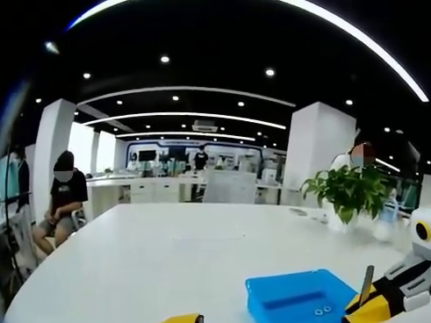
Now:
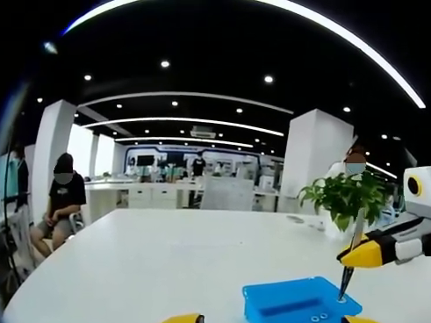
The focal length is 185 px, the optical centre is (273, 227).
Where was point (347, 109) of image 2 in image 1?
[349, 102]
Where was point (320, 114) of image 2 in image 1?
[323, 107]
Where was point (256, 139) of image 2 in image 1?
[258, 133]
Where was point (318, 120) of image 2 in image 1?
[320, 113]
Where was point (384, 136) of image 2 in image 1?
[386, 129]
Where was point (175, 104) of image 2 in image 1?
[175, 98]
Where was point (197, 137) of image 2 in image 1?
[199, 131]
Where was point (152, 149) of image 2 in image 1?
[153, 144]
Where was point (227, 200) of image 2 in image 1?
[230, 193]
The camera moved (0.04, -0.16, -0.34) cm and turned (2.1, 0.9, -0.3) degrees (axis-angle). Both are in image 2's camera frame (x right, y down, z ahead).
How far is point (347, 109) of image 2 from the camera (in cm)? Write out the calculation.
In image 1: (349, 102)
Lens distortion: too large to triangulate
Depth by eye ≈ 278.3 cm
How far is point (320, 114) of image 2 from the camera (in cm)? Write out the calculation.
In image 1: (323, 107)
Lens distortion: too large to triangulate
Depth by eye ≈ 278.8 cm
